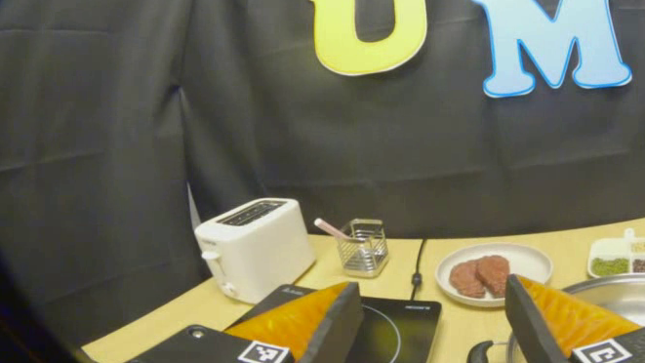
please estimate depth for the surface at x=463, y=204
Answer in m. Reply in plain English.
The surface at x=463, y=204 appears at a camera distance of 0.708 m.
please estimate depth for the surface at x=541, y=2
Answer in m. Reply in plain English.
The surface at x=541, y=2 appears at a camera distance of 0.473 m.
please estimate depth for the surface at x=288, y=190
Answer in m. Reply in plain English.
The surface at x=288, y=190 appears at a camera distance of 0.940 m.
please estimate depth for the surface at x=302, y=166
Answer in m. Reply in plain English.
The surface at x=302, y=166 appears at a camera distance of 0.889 m.
please estimate depth for the surface at x=453, y=167
Answer in m. Reply in plain English.
The surface at x=453, y=167 appears at a camera distance of 0.693 m.
